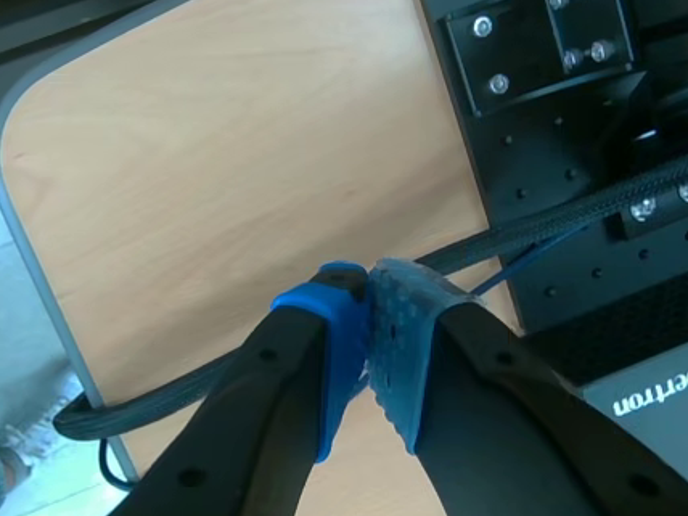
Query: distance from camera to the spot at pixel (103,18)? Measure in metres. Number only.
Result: 0.521
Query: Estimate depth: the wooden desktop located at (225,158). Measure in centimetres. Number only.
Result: 33.1
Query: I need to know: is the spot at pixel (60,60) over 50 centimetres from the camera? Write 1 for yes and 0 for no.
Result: 0
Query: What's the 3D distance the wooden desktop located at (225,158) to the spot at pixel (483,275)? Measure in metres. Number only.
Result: 0.158
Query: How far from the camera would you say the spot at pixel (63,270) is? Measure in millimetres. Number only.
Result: 326
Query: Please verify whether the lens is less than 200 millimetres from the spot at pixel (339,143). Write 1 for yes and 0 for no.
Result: 0
